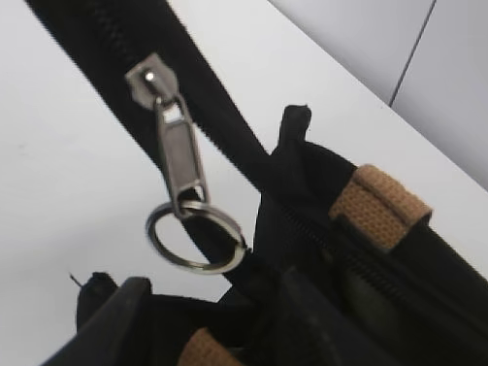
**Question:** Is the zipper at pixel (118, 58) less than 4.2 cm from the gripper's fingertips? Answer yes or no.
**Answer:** no

